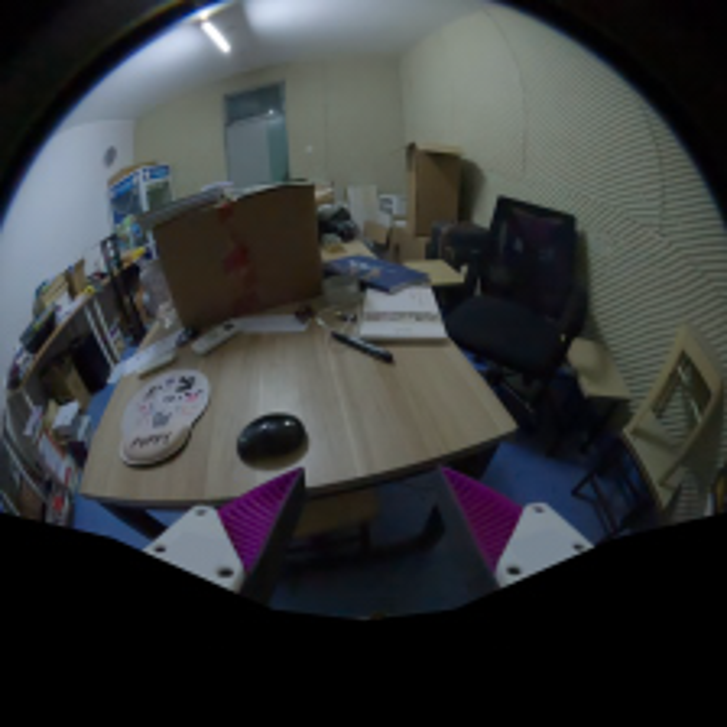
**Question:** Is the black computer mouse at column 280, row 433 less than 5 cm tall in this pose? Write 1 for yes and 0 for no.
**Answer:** 1

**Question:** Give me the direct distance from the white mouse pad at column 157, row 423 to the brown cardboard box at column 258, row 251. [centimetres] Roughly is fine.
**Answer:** 46

